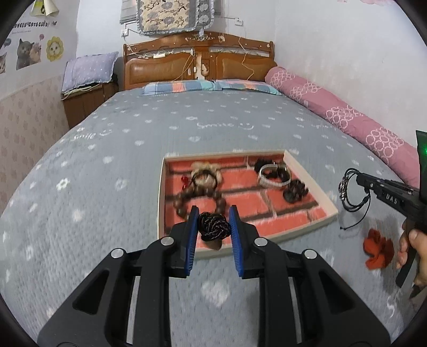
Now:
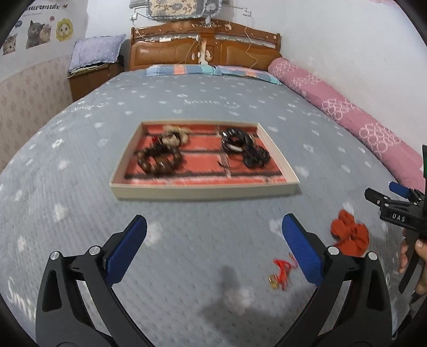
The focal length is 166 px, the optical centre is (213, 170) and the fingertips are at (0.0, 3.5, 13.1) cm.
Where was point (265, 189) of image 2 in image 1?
[312, 226]
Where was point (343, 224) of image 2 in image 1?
[374, 242]
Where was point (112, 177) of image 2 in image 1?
[158, 234]
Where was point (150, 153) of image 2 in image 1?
[186, 198]
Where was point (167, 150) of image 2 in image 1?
[204, 193]
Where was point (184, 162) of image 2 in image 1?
[228, 206]
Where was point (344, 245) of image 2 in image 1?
[376, 260]
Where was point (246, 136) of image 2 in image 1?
[282, 169]
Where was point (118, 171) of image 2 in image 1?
[160, 226]
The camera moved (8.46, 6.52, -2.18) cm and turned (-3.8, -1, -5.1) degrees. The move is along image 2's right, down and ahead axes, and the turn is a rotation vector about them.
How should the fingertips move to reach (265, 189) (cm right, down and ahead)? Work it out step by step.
Match in image 1: (312, 226)
Lens distortion: too large to triangulate
Estimated depth ≈ 26.6 cm
Right of the camera ≈ 8.6 cm
Down from the camera ≈ 3.3 cm
From the fingertips = (right, down, depth) − fingertips = (8.6, 3.3, 26.6) − (0.0, 3.5, 13.1) = (8.6, -0.2, 13.5) cm
If I closed now, would that point be between the fingertips? no
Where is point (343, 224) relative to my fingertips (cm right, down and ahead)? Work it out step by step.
Match in image 1: (374, 242)
Lens distortion: too large to triangulate
Estimated depth ≈ 20.2 cm
Right of the camera ≈ 21.9 cm
Down from the camera ≈ 9.1 cm
From the fingertips = (right, down, depth) − fingertips = (21.9, 9.1, 20.2) − (0.0, 3.5, 13.1) = (21.9, 5.6, 7.1) cm
If I closed now, would that point be between the fingertips? no
